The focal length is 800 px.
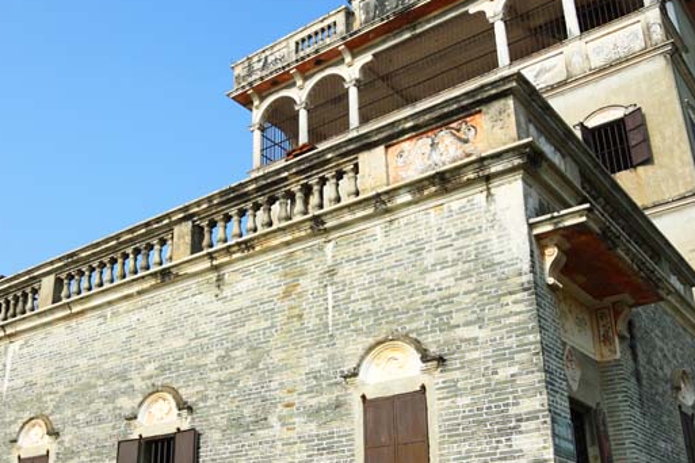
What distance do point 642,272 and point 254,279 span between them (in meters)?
4.86

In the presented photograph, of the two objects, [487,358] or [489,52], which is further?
[489,52]

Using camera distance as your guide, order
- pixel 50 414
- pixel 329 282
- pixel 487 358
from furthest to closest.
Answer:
pixel 50 414, pixel 329 282, pixel 487 358

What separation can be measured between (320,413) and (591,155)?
4.94 metres

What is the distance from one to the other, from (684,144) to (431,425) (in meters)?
10.2

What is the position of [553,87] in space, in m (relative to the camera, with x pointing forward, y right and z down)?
(18.09, 4.48, -3.14)

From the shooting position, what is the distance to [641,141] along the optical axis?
54.3 feet

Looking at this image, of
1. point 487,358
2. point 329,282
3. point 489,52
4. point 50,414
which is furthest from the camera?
point 489,52

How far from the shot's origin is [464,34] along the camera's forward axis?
21036mm

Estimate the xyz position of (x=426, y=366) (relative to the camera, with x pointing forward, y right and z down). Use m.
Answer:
(8.68, 0.84, 1.46)

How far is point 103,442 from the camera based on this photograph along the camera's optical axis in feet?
37.4

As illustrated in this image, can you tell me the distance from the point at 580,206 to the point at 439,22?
13273mm

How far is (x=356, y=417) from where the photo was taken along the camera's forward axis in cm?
895

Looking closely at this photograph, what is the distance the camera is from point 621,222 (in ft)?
37.3

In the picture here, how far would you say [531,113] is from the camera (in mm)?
9568

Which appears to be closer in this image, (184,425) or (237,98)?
(184,425)

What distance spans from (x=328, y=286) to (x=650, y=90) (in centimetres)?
1002

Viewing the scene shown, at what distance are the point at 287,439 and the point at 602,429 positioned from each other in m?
3.82

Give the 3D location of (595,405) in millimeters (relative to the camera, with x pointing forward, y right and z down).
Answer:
(9886, 2998, 2123)

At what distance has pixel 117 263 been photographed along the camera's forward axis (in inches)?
497

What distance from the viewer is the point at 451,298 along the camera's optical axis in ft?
29.0

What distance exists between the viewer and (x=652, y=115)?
54.4 feet

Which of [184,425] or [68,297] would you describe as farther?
[68,297]
